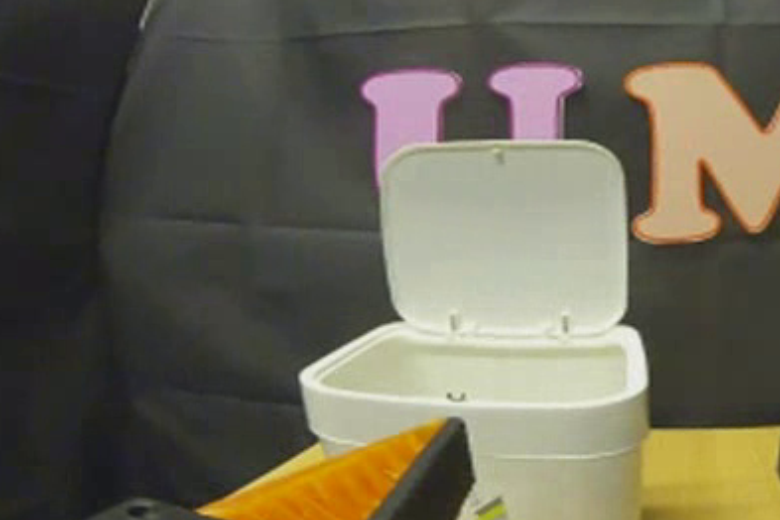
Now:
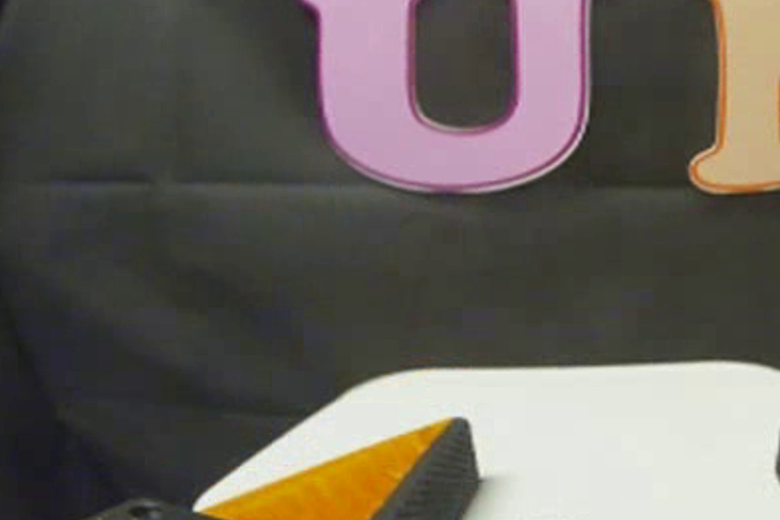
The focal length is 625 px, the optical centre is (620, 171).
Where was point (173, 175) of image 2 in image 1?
[258, 220]
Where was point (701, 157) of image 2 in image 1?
[641, 218]
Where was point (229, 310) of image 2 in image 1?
[293, 323]
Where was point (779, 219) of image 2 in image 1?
[701, 263]
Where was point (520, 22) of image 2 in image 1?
[515, 122]
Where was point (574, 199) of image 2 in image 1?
hidden
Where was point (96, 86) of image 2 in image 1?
[196, 149]
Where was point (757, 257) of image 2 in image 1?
[686, 291]
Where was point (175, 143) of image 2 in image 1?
[261, 197]
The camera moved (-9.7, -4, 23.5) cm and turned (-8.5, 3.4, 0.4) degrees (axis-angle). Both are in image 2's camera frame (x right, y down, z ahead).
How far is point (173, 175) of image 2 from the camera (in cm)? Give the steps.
Match in image 1: (258, 220)
Lens distortion: too large to triangulate
Depth by eye ≈ 58.6 cm
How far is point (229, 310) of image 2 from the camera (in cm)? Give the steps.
Match in image 1: (293, 323)
Lens distortion: too large to triangulate
Depth by eye ≈ 60.4 cm
